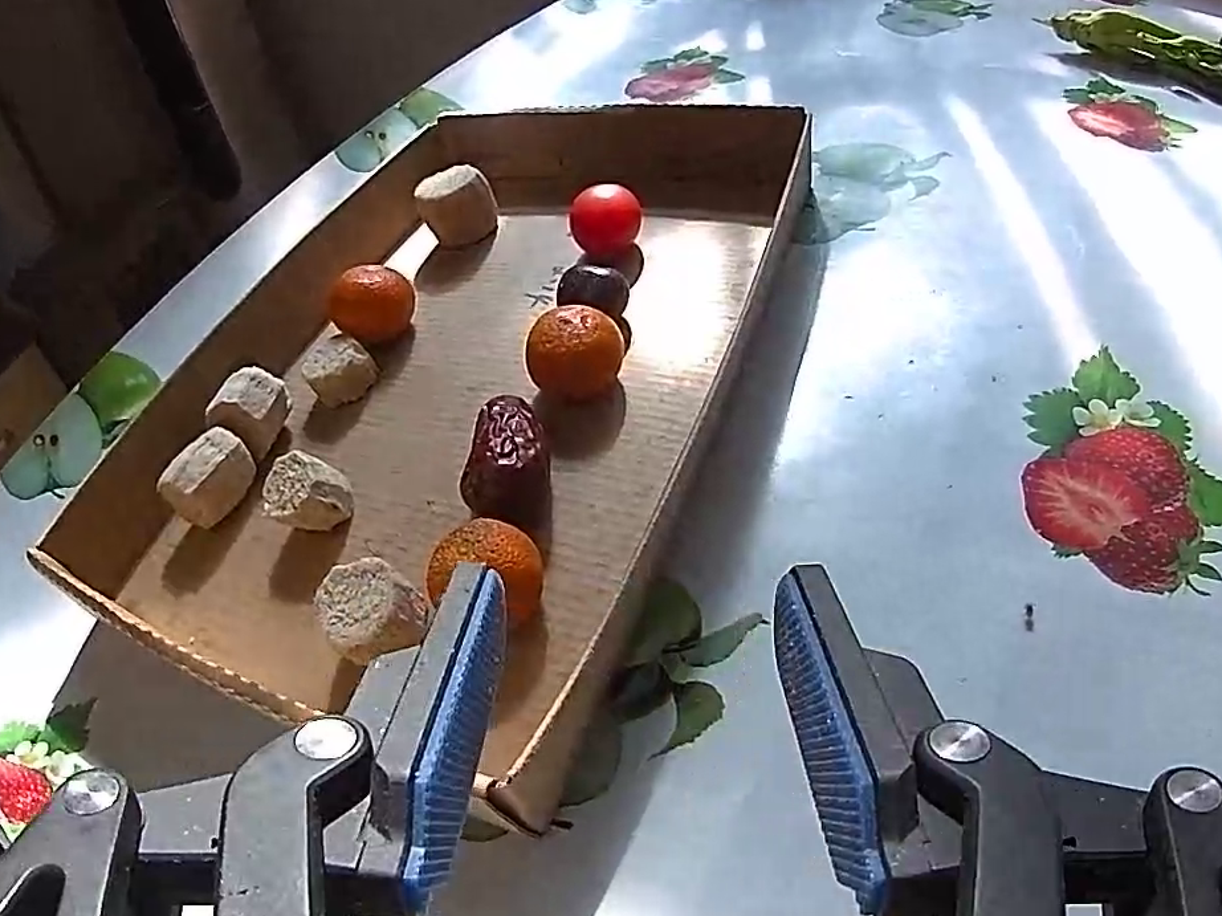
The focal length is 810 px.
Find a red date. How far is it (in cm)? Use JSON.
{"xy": [509, 452], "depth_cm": 22.8}
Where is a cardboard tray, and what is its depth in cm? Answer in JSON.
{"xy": [222, 602], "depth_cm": 23.7}
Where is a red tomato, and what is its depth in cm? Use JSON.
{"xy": [605, 214], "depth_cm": 32.0}
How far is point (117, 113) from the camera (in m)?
1.600
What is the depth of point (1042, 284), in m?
0.276
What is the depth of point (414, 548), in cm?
23.9
